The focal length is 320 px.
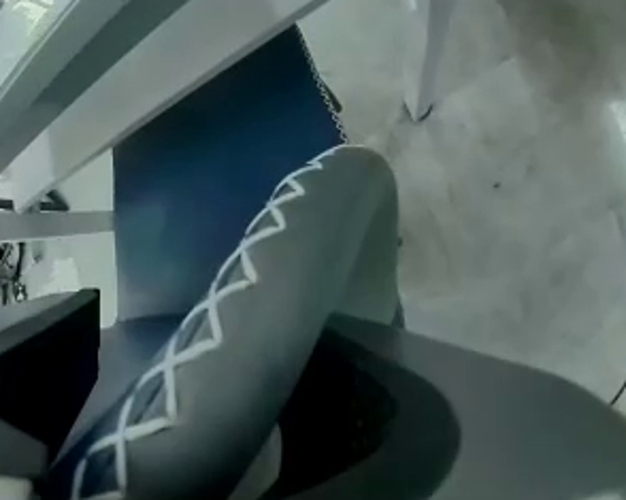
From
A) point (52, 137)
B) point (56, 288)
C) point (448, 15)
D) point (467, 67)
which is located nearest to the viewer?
point (448, 15)

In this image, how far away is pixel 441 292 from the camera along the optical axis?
810 millimetres

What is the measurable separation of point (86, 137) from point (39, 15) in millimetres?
323

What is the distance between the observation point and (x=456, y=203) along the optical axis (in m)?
0.76

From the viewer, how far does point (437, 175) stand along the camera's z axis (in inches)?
29.96

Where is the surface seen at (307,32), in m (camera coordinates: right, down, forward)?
(0.022, -0.563, 0.749)

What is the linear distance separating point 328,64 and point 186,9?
1.907ft

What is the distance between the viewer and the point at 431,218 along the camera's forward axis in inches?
30.80

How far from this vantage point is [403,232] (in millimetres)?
803

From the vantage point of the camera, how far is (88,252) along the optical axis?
1.13 meters

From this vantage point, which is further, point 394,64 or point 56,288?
point 56,288

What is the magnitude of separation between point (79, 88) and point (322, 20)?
804 millimetres

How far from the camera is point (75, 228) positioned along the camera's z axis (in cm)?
52.3

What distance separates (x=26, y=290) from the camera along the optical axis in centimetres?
134.5

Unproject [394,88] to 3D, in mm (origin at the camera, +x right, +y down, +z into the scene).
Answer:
(217, -368, 738)

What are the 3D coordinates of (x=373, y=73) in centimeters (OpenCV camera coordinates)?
(17.2, -41.3, 74.0)

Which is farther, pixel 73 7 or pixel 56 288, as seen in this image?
pixel 56 288

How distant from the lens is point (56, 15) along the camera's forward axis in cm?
6.2

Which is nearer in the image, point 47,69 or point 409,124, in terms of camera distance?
point 47,69

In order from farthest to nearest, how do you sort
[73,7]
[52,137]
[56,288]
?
[56,288] → [52,137] → [73,7]

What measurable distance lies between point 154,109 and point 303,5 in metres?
0.19

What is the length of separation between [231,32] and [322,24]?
630 millimetres

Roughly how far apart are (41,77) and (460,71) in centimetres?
83.4
